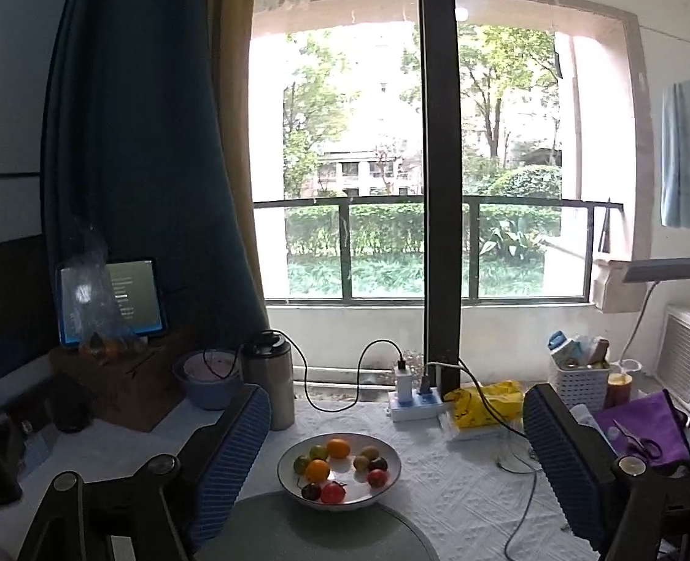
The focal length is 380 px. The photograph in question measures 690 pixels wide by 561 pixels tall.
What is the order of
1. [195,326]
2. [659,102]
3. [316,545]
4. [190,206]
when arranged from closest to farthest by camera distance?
[316,545] → [190,206] → [195,326] → [659,102]

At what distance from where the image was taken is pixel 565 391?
0.519 m

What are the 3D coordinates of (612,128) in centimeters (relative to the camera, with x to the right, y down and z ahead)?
(120.6, -71.5, 131.3)

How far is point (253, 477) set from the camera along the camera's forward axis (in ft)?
1.661

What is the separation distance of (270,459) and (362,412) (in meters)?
0.209

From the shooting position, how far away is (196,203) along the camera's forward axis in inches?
26.74

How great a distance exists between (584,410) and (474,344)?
1.380 m

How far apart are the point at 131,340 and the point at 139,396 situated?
0.345 feet

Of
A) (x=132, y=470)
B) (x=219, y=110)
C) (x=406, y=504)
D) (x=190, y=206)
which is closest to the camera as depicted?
(x=406, y=504)

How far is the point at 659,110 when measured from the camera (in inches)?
46.62

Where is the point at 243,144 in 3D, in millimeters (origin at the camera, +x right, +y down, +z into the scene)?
(-182, -235, 613)

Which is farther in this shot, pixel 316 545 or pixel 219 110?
pixel 219 110

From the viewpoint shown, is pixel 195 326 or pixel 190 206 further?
pixel 195 326

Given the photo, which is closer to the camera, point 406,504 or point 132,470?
point 406,504

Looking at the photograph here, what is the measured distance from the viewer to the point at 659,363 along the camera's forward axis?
1.726 m

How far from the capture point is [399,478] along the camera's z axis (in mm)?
491

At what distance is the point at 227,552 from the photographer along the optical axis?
358 millimetres

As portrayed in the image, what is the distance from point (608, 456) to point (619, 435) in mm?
520

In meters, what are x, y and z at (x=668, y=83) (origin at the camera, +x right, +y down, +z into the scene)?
(1.440, -0.933, 1.072)

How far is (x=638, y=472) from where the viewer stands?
5.8cm

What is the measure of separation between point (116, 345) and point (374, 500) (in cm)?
51.3

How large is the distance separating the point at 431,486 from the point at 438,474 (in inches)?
1.16

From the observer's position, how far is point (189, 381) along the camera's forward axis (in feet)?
2.140
